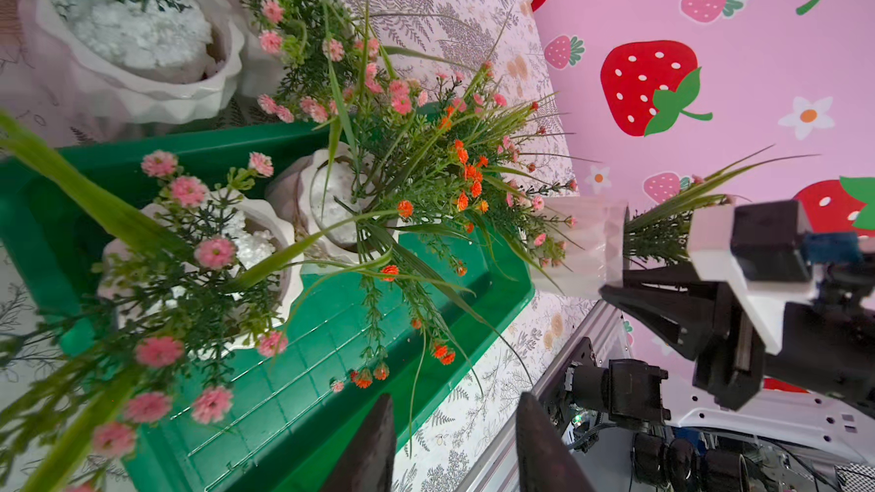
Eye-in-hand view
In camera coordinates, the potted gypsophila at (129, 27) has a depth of 0.179 metres.
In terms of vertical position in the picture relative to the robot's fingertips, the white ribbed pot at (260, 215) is further up.
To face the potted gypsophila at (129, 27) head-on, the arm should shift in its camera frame up.
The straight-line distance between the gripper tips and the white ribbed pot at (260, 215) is 0.168 metres.
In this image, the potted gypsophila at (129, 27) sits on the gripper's left.
